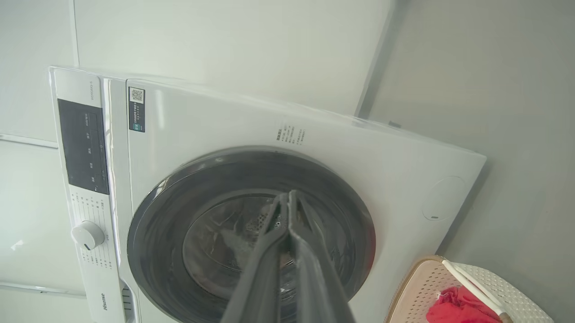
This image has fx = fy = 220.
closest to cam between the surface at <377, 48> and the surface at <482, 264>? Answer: the surface at <482, 264>
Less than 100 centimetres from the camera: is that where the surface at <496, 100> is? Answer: yes
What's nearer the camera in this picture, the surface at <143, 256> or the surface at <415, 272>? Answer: the surface at <143, 256>
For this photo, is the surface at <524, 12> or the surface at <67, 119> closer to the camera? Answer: the surface at <67, 119>
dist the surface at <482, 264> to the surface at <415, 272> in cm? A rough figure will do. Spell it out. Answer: fourteen centimetres
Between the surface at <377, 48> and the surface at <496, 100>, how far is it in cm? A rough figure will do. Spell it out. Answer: fifty-seven centimetres
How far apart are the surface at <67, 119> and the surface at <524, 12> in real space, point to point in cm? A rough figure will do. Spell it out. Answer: ninety centimetres
